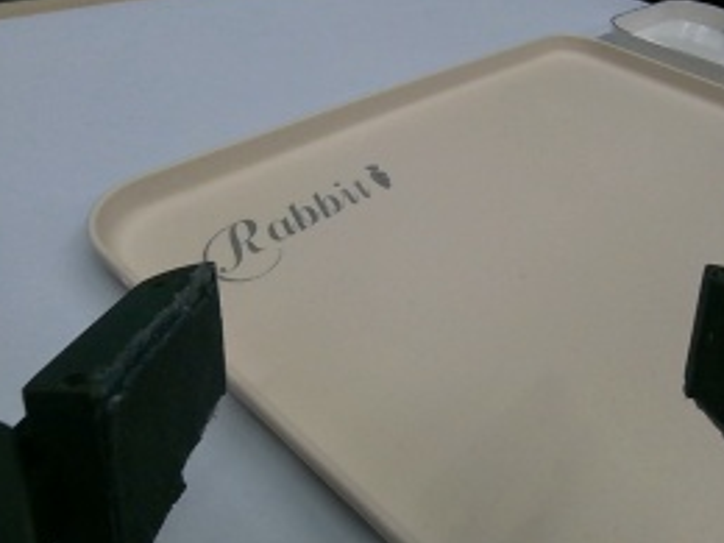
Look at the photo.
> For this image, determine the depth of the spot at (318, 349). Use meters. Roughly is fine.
0.20 meters
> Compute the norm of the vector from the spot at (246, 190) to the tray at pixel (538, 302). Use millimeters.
134 millimeters
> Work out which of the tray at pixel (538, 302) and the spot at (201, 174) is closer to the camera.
the tray at pixel (538, 302)
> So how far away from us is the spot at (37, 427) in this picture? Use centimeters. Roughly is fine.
7 centimeters
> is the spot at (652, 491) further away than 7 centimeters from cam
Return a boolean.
true
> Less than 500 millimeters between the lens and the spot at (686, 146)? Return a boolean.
true
